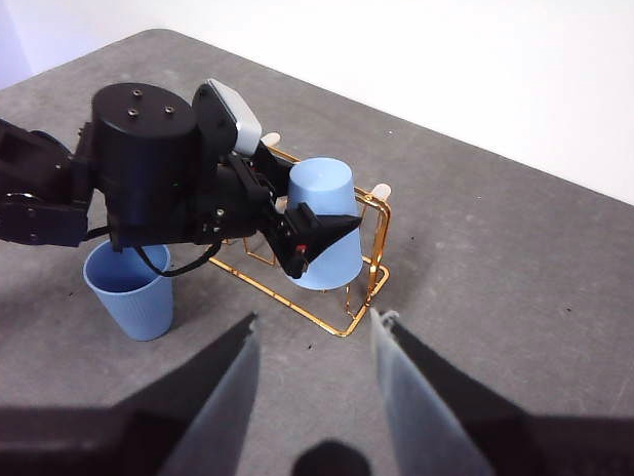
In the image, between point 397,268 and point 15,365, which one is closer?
point 15,365

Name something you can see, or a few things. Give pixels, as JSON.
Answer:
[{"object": "standing cup", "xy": [133, 291]}]

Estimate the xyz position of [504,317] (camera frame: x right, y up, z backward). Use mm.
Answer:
(239, -102, -590)

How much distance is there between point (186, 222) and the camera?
1.104ft

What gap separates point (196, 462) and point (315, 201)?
29.1cm

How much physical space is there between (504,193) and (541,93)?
16.5 centimetres

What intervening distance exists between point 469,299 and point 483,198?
21.0 cm

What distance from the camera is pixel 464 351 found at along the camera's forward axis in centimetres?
55.3

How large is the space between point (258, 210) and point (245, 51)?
2.476 feet

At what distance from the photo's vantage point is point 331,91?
93.6cm

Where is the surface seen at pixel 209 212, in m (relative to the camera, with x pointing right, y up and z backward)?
(-0.077, 0.018, -0.333)

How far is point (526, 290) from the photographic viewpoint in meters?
0.620

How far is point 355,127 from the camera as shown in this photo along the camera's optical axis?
33.61 inches

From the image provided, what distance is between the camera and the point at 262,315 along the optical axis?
1.864 ft

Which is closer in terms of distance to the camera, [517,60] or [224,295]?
[224,295]

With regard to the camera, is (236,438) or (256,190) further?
(256,190)

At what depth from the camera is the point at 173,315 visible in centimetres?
55.9

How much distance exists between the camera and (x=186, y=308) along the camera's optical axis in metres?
0.568
